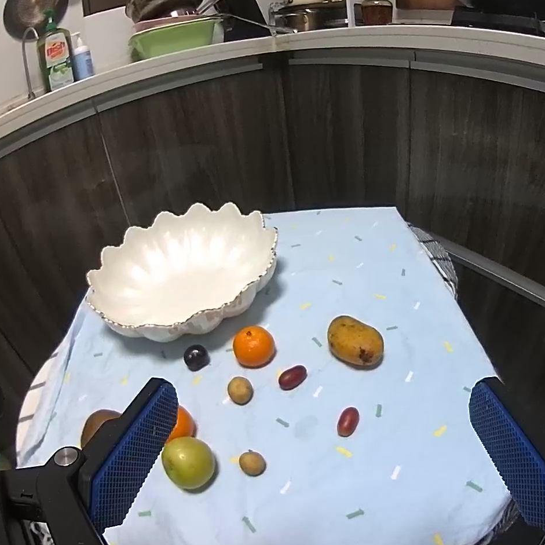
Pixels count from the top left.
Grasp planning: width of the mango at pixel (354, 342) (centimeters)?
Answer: 4.8 cm.
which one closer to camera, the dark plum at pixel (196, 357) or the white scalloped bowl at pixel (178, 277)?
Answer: The dark plum.
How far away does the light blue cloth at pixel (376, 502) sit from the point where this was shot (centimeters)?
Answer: 25.3 cm.
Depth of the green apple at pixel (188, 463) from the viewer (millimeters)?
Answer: 254 mm.
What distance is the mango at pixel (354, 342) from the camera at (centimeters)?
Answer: 36.2 cm.
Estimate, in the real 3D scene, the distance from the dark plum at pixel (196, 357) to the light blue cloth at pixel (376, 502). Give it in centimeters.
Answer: 24.8 cm.
